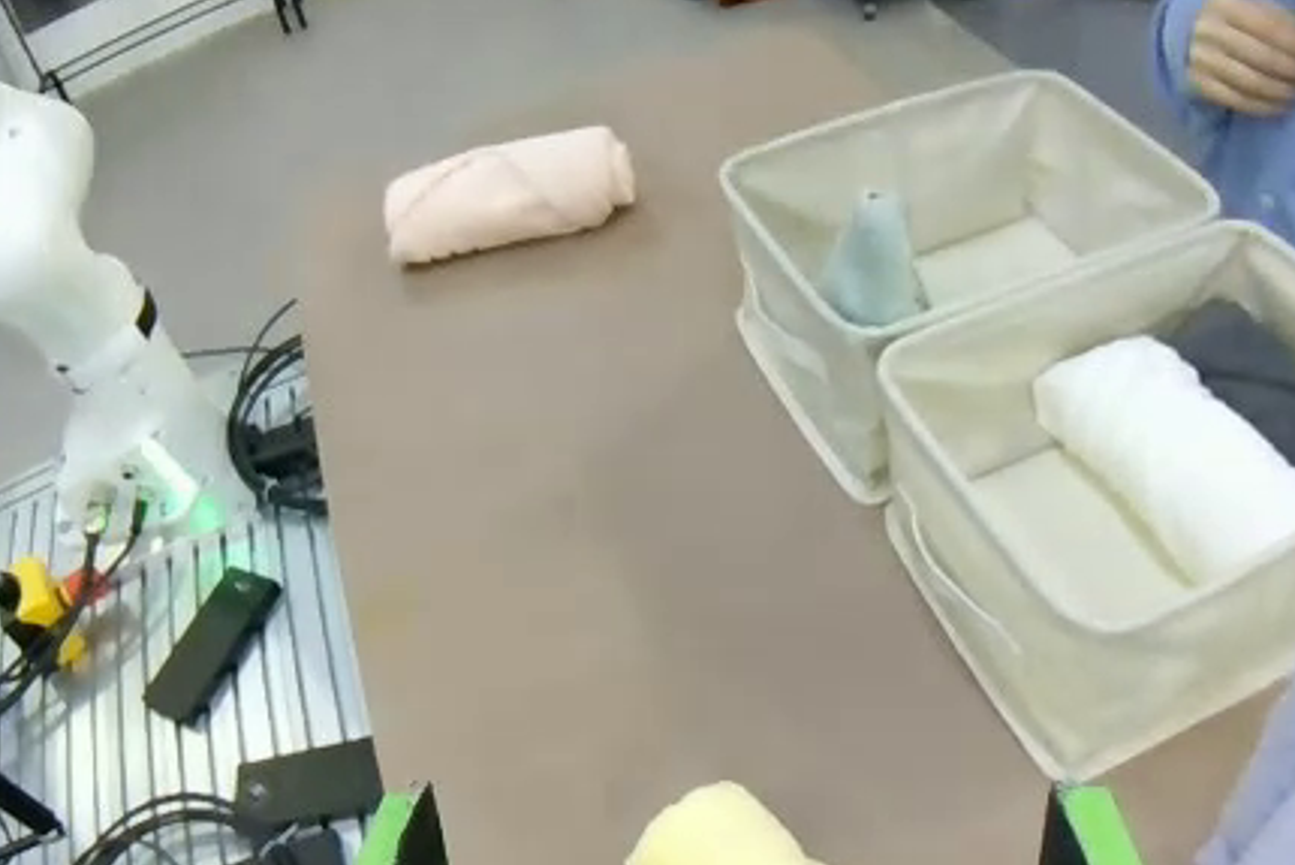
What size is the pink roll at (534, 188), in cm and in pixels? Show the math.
Actual span ≈ 21.7 cm
Edge pixels: (386, 219), (631, 168)
Apparent span = sqrt((631 - 386)^2 + (219 - 168)^2) = 250 px
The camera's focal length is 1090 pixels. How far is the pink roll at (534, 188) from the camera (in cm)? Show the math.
Distance from the camera = focal length * actual span / apparent span = 1090 * 21.7 / 250 = 94.6 cm
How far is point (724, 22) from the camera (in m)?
2.98
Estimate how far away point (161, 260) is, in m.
2.62
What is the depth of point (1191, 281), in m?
0.64
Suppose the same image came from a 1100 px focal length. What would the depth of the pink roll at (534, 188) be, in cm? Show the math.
Distance from the camera = focal length * actual span / apparent span = 1100 * 21.7 / 250 = 95.5 cm
